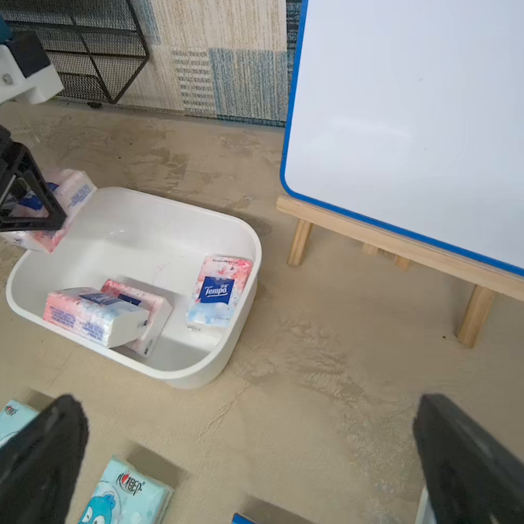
If the hand sits mid-frame, which side of it, left or right, has less room to spare because of the white storage box located at (141, 240)? Return JSON.
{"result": "left"}
For the longest reach from an image edge to the white storage box located at (141, 240), should the arm enter from the right or left edge? Return JSON.
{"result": "right"}
